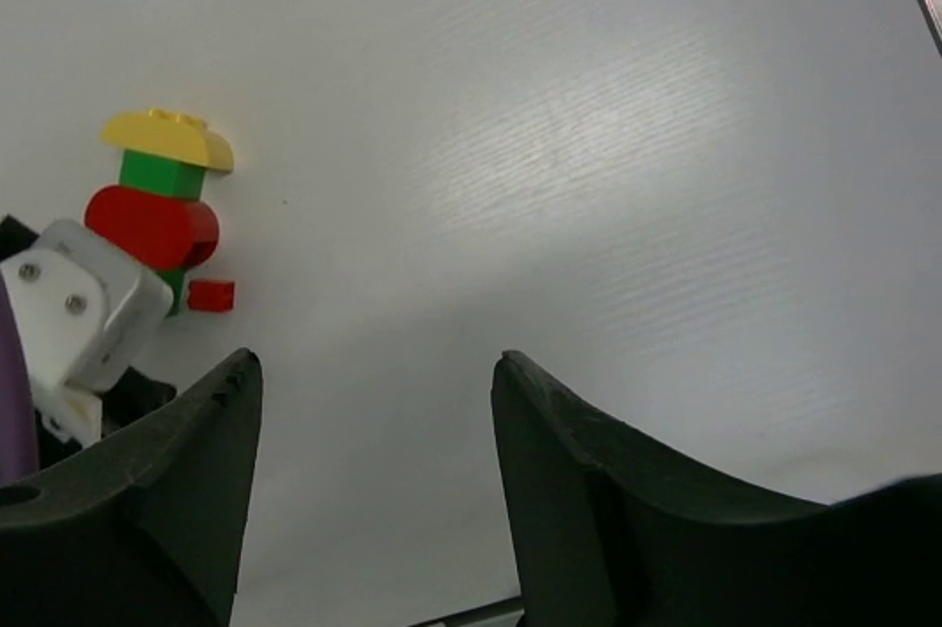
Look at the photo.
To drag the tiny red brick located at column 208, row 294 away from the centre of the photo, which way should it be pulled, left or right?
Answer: left
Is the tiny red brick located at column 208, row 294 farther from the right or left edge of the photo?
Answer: right
